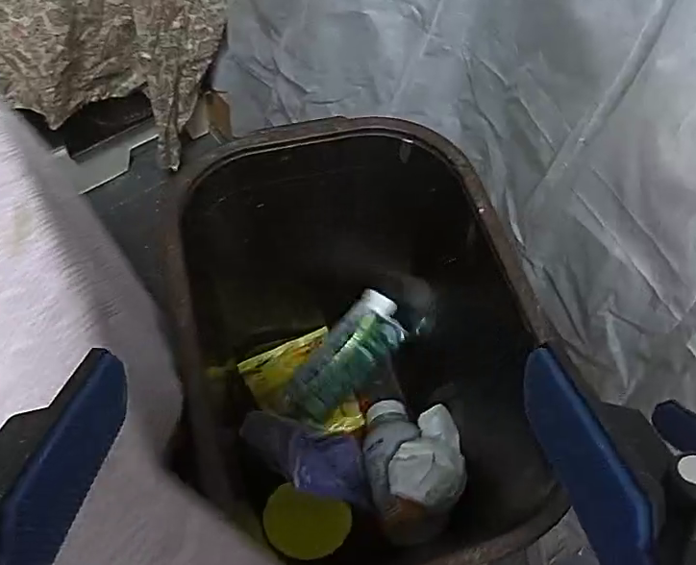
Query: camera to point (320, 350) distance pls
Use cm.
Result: roughly 58.5 cm
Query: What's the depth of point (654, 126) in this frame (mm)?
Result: roughly 312 mm
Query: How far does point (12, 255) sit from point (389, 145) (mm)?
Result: roughly 307 mm
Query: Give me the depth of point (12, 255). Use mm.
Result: roughly 151 mm
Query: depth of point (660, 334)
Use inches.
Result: roughly 14.4 in
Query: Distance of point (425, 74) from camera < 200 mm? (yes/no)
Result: no
